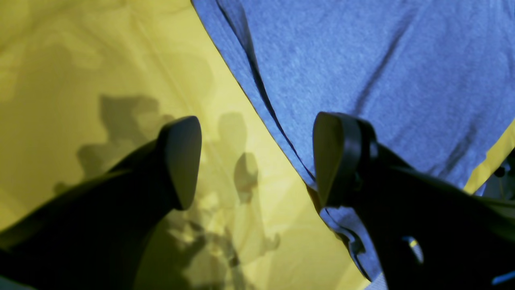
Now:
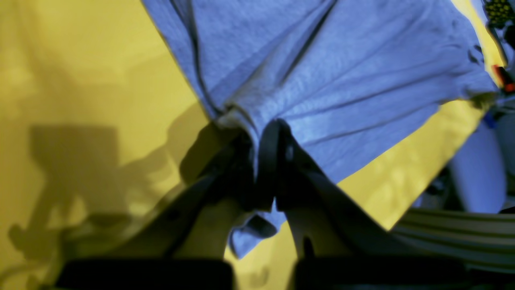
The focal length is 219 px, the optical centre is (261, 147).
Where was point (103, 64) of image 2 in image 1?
[215, 117]
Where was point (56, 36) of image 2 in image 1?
[187, 103]
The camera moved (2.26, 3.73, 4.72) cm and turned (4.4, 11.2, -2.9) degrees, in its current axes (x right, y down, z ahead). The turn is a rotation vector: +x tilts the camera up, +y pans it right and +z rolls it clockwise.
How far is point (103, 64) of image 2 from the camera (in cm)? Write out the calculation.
Same point in image 1: (215, 117)
Lens distortion: small
Without the rotation = (215, 117) rotated by (-4.4, -11.2, 2.9) degrees = (170, 129)
Shift in x = 170 - 103 = 67 px
Pixels from centre = 170 - 261 = -91 px
Depth = (focal length * move right - pixels from centre * move ahead) / shift = (219 * 2.26 - (-91) * 4.72) / 67 = (494.94 - (-429.52)) / 67 = 924.46 / 67 = 13.8 cm
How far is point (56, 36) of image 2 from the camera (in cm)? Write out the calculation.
Same point in image 1: (187, 103)
Lens distortion: small
Without the rotation = (187, 103) rotated by (-4.4, -11.2, 2.9) degrees = (139, 112)
Shift in x = 139 - 56 = 83 px
Pixels from centre = 139 - 261 = -122 px
Depth = (focal length * move right - pixels from centre * move ahead) / shift = (219 * 2.26 - (-122) * 4.72) / 83 = (494.94 - (-575.84)) / 83 = 1070.78 / 83 = 12.9 cm
